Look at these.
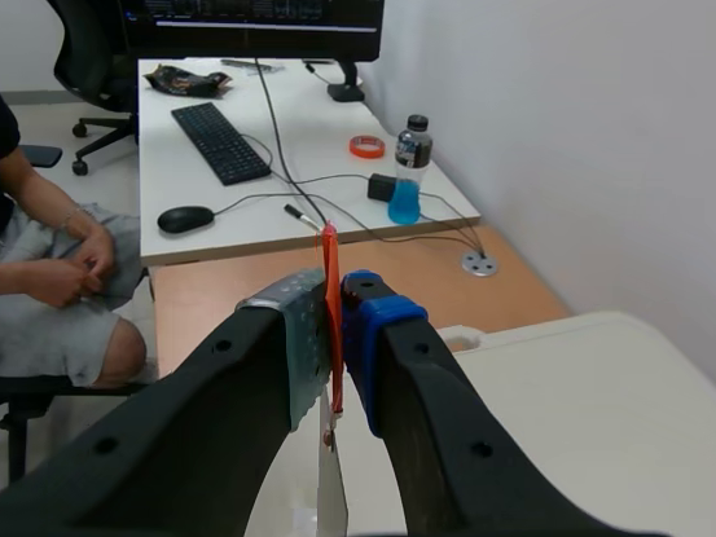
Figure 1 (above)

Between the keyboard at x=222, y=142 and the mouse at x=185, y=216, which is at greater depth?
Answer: The farther one is the keyboard.
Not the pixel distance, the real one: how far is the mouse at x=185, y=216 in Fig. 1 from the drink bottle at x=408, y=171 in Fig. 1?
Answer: Around 44 centimeters.
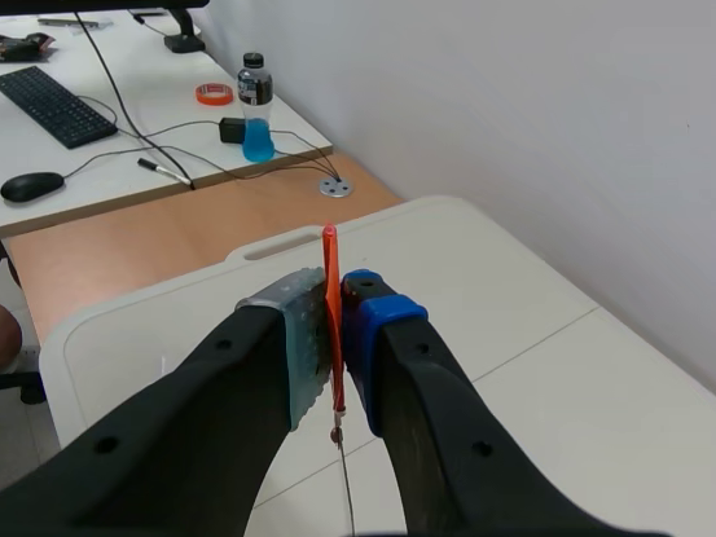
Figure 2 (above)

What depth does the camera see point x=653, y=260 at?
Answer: About 63 centimeters from the camera.
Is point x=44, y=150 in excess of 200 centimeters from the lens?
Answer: no
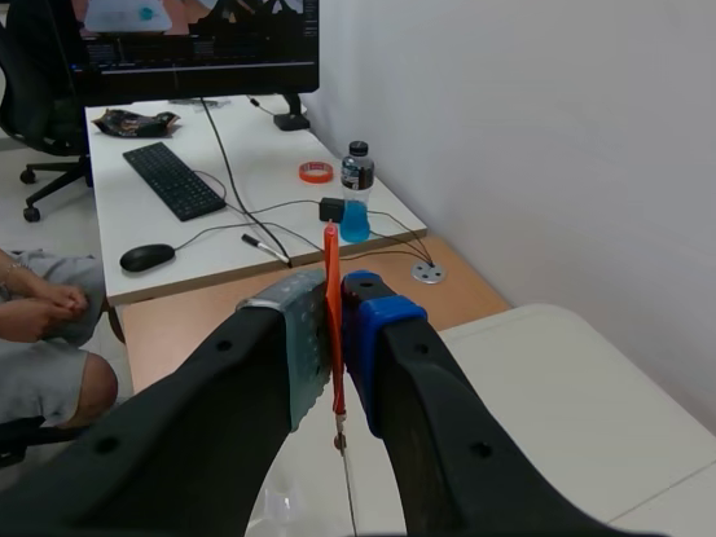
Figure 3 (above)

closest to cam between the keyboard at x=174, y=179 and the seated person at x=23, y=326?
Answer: the seated person
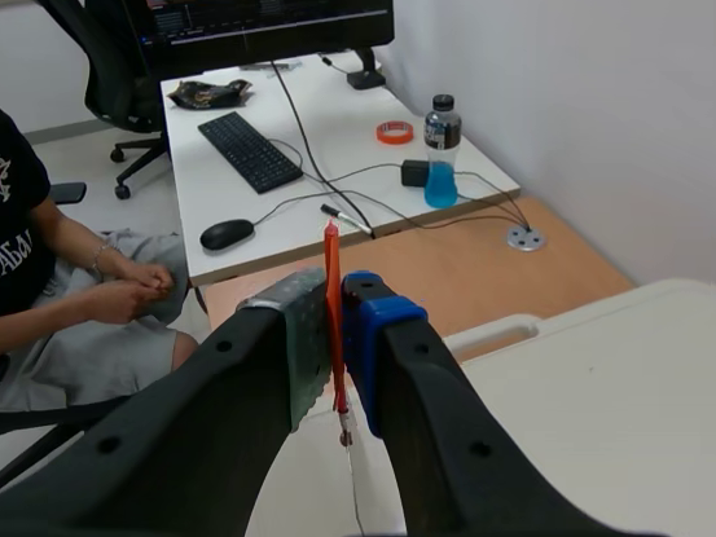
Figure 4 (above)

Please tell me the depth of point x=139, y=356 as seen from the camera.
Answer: The depth is 104 centimeters.
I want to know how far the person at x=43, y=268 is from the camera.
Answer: Somewhere near 112 centimeters.
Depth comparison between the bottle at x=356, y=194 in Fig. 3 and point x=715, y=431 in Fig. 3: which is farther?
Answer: The bottle at x=356, y=194 in Fig. 3 is farther.
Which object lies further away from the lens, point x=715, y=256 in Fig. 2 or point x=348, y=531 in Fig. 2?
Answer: I think point x=715, y=256 in Fig. 2.
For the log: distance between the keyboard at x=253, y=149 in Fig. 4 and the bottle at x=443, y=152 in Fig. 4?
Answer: That's roughly 51 centimeters.
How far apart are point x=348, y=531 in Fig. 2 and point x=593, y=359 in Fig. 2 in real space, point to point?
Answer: The distance is about 31 centimeters.
